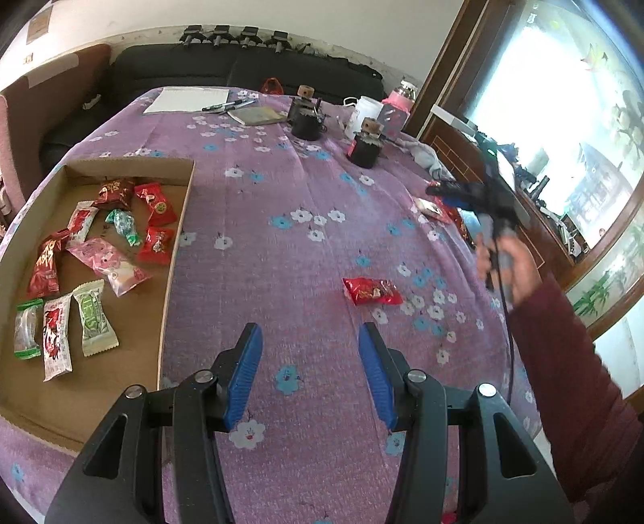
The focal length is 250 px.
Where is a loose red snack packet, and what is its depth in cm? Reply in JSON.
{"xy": [372, 291], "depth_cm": 24.2}
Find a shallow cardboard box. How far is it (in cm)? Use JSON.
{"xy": [142, 296], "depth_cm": 17.4}
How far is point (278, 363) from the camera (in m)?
0.18
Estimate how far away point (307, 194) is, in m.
0.33
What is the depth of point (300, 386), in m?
0.18
